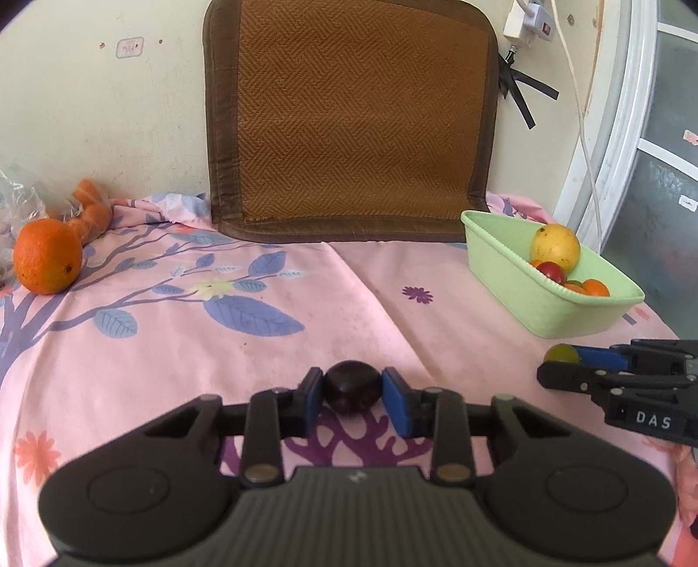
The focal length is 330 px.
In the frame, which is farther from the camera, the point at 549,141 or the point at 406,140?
the point at 549,141

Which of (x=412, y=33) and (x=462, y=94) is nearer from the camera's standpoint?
(x=412, y=33)

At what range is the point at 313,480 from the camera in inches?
2.21

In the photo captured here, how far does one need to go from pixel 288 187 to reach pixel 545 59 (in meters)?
0.491

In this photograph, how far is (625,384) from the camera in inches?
5.03

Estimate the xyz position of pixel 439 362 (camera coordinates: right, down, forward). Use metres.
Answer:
(0.052, 0.039, 0.199)

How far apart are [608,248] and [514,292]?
0.449 meters

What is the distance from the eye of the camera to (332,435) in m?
0.146

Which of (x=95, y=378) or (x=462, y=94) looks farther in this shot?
(x=462, y=94)

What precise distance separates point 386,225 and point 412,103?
0.167 meters

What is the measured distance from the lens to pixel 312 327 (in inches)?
8.24

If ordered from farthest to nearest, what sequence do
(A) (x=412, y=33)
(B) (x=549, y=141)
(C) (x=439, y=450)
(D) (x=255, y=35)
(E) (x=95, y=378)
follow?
(B) (x=549, y=141) → (A) (x=412, y=33) → (D) (x=255, y=35) → (E) (x=95, y=378) → (C) (x=439, y=450)

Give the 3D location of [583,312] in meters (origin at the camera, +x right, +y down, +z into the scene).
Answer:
(0.179, 0.010, 0.211)

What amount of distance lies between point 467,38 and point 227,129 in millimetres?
332

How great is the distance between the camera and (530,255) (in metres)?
0.347

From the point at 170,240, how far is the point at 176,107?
0.159m

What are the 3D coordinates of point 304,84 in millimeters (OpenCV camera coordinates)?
(-59, -245, 307)

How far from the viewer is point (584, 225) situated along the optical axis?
1.741 feet

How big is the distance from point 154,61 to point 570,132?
2.287 ft

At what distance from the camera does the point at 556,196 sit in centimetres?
56.5

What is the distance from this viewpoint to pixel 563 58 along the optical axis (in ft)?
1.222

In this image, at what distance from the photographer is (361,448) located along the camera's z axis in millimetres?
142

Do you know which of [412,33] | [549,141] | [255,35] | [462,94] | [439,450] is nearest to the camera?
[439,450]
